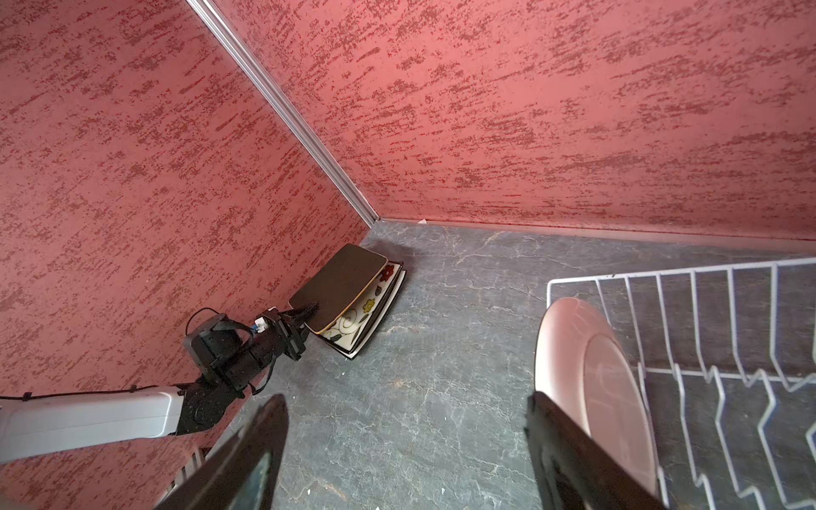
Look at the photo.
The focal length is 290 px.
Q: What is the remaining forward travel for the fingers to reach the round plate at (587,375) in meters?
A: About 0.093 metres along the axis.
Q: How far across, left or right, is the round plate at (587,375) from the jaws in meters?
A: Roughly 0.144 metres right.
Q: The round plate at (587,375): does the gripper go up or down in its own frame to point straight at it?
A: Move the gripper down.
